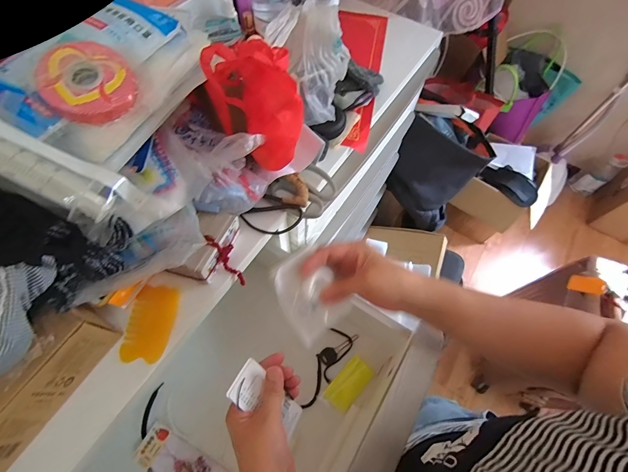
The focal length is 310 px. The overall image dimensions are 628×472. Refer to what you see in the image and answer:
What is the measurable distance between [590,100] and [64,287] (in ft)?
6.915

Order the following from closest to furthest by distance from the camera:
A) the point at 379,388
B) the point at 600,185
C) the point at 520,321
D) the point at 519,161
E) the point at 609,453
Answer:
the point at 609,453 < the point at 520,321 < the point at 379,388 < the point at 519,161 < the point at 600,185

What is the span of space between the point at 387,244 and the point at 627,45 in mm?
1318

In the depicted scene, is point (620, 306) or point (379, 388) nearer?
point (379, 388)

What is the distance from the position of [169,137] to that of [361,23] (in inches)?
22.47

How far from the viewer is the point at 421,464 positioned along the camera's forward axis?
13.13 inches

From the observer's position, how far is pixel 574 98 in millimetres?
1556

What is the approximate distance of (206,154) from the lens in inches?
14.68

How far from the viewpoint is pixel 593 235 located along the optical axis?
163.7 centimetres

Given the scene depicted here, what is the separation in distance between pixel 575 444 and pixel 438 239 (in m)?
0.971

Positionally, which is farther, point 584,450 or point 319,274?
point 319,274

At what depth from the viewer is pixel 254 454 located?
0.301 meters

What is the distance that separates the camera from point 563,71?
1.324 meters

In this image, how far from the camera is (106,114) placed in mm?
291

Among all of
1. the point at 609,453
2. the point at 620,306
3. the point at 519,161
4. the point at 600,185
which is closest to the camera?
the point at 609,453

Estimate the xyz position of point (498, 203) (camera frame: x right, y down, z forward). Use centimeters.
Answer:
(75.4, -13.3, 126.3)

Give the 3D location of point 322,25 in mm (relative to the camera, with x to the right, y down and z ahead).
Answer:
(11, -276, 407)

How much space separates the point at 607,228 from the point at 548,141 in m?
0.545

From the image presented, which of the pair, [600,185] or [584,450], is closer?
[584,450]

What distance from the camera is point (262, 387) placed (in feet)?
1.123

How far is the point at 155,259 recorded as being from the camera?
343 millimetres

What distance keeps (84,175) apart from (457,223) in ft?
5.079

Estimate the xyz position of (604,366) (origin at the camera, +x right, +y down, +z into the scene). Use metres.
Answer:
(0.294, 0.132, 0.313)
